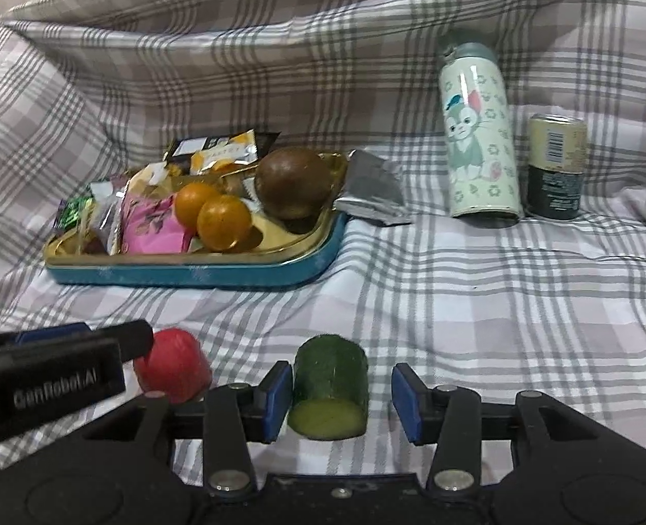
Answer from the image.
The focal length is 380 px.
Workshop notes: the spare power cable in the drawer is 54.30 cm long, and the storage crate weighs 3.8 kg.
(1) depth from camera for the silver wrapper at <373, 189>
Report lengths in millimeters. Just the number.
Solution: 323
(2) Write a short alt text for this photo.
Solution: Robot gripper facing snacks and produce
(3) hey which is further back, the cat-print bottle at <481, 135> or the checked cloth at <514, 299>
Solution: cat-print bottle
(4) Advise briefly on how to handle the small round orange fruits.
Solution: Grip gently to avoid bruising
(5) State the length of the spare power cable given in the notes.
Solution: The spare power cable is 54.30 cm long.
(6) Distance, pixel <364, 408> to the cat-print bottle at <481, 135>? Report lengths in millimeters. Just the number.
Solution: 248
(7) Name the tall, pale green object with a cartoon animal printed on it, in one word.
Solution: Bottle
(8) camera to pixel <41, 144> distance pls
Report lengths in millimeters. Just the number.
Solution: 367
